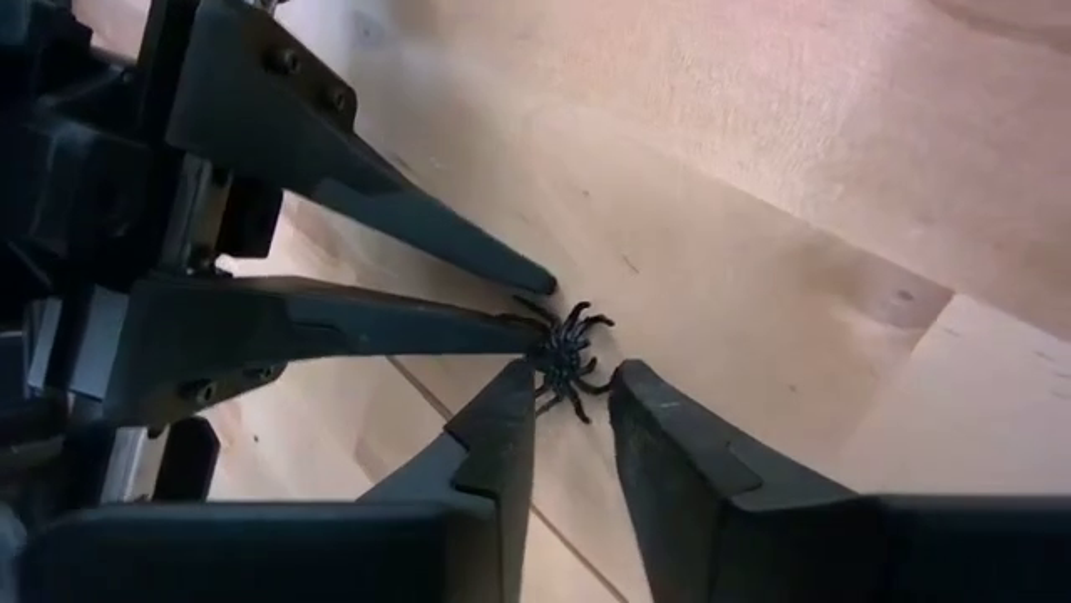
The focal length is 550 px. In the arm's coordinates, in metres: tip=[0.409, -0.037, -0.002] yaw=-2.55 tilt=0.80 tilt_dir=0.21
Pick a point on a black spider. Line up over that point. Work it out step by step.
Black spider: at (569, 355)
Going straight down, the gripper lands at: (585, 391)
Error right in the picture ≈ -0.002 m
Error up in the picture ≈ 0.007 m
Picture right, in the arm's axes = (cos(yaw), sin(yaw)) = (cos(-2.55), sin(-2.55)) = (-0.830, -0.558)
Picture up, in the arm's axes = (-sin(yaw), cos(yaw)) = (0.558, -0.830)
Move = error right * picture right + error up * picture up = -0.002 * (-0.830, -0.558) + 0.007 * (0.558, -0.830) = (0.006, -0.005) m
New position = tip + move = (0.409, -0.037) + (0.006, -0.005) = (0.415, -0.042) m
Distance to move = sqrt(0.006^2 + (-0.005)^2) = 0.008 m
Already lined up (within 0.02 m)? 0.008 < 0.02, so yes
